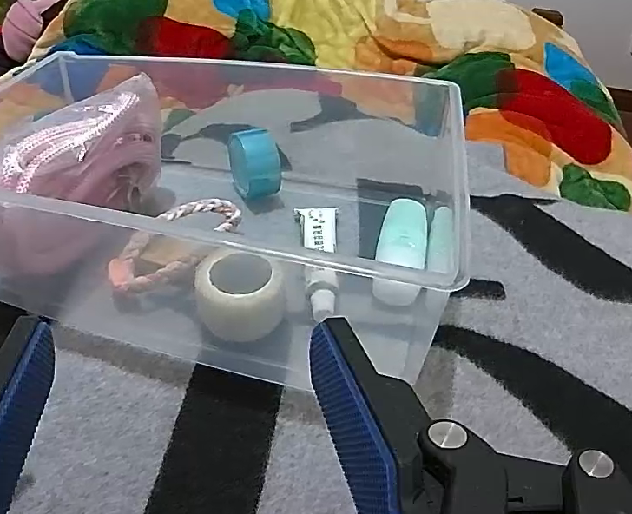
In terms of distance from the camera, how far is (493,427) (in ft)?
0.65

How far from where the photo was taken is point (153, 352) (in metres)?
0.22

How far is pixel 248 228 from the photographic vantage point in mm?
287

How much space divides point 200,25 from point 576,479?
2.442 ft

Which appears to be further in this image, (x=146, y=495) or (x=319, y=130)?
(x=319, y=130)

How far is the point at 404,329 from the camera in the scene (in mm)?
175

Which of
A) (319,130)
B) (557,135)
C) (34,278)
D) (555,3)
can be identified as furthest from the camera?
(555,3)

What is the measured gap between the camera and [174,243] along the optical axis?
0.17 m

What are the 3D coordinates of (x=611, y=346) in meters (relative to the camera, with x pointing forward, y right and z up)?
(0.225, 0.143, -0.045)

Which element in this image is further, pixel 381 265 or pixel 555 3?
pixel 555 3

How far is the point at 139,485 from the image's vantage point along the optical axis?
171 millimetres

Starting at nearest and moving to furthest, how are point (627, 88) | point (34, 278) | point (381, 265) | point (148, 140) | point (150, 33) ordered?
point (381, 265) < point (34, 278) < point (148, 140) < point (150, 33) < point (627, 88)

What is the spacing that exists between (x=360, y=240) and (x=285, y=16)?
24.14 inches

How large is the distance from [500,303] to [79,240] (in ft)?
0.62

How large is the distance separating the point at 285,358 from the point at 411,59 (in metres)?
0.67

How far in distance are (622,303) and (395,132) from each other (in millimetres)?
157

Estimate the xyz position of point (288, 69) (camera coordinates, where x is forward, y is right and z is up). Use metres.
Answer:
(0.281, -0.012, 0.101)

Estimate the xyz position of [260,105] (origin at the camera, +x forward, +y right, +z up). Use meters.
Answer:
(0.299, -0.030, 0.086)

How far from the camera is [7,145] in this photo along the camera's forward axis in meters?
0.20

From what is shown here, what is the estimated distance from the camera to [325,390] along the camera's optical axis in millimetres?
114

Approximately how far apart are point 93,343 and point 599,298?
24.7 centimetres

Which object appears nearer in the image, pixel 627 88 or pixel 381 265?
pixel 381 265

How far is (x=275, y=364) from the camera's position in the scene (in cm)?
20.1
